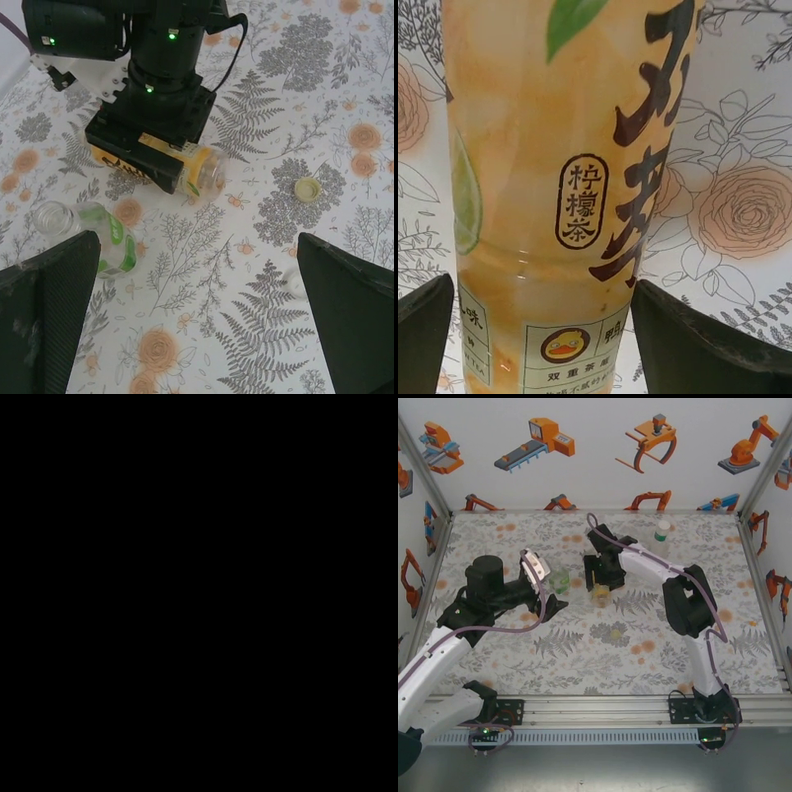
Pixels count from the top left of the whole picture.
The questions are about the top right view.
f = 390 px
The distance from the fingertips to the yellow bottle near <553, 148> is 3.0 in.
